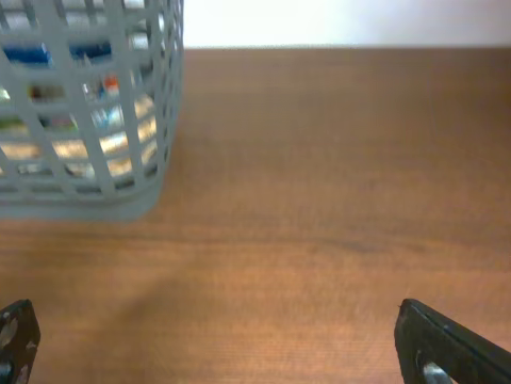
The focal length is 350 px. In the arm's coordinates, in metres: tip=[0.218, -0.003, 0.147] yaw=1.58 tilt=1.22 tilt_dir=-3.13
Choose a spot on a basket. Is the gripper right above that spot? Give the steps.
Basket: pixel (31, 197)
Spot straight below the gripper: below the image
Gap right in the image ≈ -0.166 m
Gap up in the image ≈ 0.163 m
Image right, in the arm's axes = (cos(yaw), sin(yaw)) = (cos(1.58), sin(1.58)) = (-0.009, 1.000)
Image up, in the arm's axes = (-sin(yaw), cos(yaw)) = (-1.000, -0.009)
Move = gap right × image right + gap up × image up = -0.166 × (-0.009, 1.000) + 0.163 × (-1.000, -0.009) = (-0.162, -0.167) m
Goal = tip + move = (0.218, -0.003) + (-0.162, -0.167) = (0.056, -0.170) m
Distance to move = √((-0.162)² + (-0.167)²) = 0.233 m
Lined up (within 0.02 m)? 0.233 ≥ 0.02, so no
